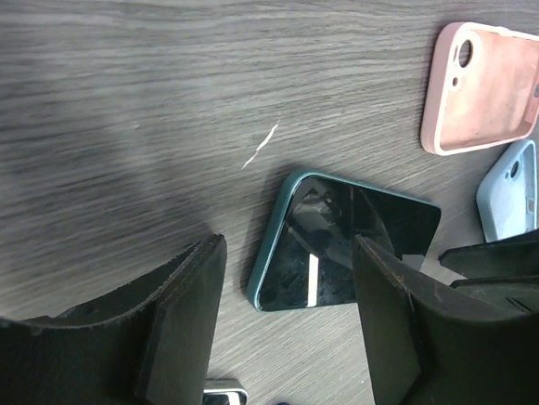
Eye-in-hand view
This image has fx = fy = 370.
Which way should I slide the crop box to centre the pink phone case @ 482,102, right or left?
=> right
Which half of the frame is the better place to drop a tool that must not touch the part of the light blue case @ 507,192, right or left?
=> left
